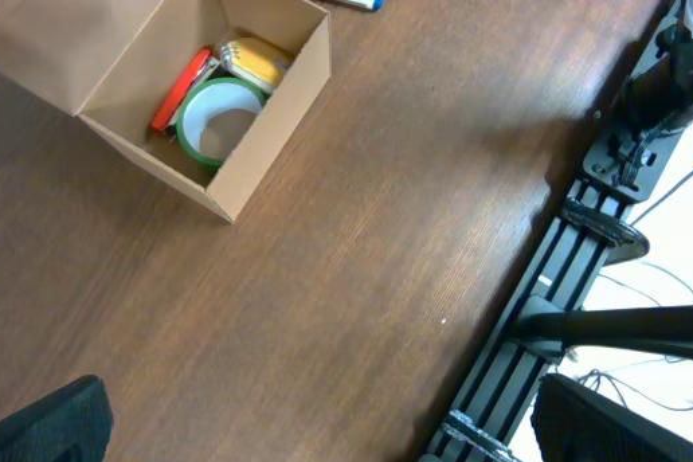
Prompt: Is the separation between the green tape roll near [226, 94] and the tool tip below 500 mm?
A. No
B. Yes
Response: B

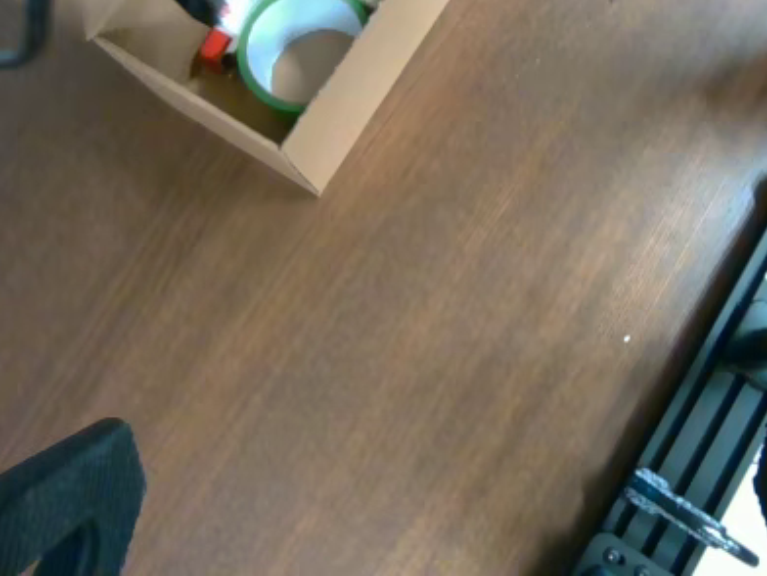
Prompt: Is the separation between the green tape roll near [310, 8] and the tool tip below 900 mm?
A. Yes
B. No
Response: A

